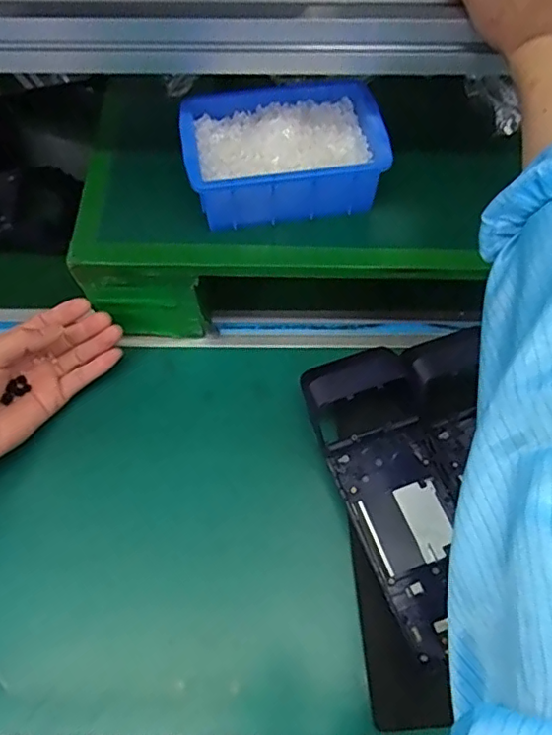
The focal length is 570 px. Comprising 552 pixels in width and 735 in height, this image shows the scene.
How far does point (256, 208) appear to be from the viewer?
419 millimetres

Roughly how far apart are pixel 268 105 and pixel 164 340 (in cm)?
21.5

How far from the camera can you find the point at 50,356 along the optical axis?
0.478 metres

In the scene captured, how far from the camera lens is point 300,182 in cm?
40.2

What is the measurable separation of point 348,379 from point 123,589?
0.814 feet

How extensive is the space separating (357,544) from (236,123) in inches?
13.02

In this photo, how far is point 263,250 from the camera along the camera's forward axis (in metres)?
0.425

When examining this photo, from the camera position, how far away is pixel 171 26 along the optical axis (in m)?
0.382

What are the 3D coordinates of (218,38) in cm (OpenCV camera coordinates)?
(-4.0, -22.7, 39.1)

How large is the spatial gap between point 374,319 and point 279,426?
0.133 metres

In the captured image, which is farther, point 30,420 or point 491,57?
point 30,420

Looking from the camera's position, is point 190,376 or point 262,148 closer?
point 262,148

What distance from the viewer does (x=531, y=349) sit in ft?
0.803

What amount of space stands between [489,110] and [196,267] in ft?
0.914

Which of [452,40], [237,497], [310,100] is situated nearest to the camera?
[452,40]

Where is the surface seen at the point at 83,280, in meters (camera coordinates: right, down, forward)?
(-0.150, -0.068, 0.440)

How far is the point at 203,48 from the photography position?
39.5 cm

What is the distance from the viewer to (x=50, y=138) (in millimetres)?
609

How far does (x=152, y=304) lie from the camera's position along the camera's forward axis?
0.469 m

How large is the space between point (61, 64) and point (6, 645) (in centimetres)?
42.3

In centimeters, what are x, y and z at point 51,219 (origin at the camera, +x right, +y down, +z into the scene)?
(-21.7, -14.3, 54.7)

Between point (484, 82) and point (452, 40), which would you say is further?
point (484, 82)

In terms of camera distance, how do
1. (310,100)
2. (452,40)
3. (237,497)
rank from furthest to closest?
(237,497) > (310,100) > (452,40)
